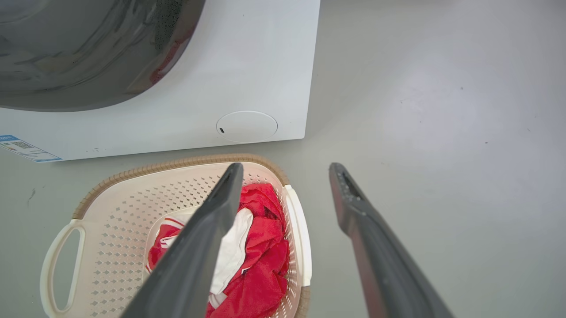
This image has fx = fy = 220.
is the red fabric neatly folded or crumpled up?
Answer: crumpled up
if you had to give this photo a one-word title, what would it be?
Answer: laundry
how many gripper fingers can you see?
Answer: there are two gripper fingers in view.
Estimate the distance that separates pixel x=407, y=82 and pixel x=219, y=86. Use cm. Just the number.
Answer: 51.3
